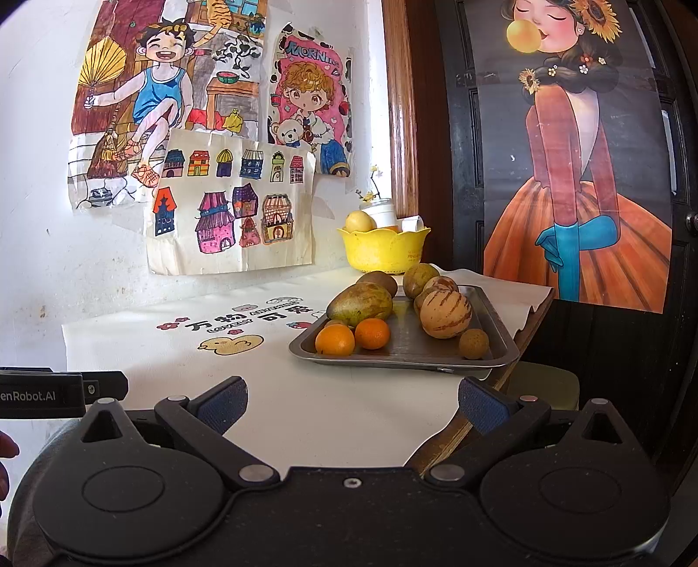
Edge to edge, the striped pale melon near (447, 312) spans two inches.
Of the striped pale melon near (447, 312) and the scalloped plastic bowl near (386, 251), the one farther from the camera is the scalloped plastic bowl.
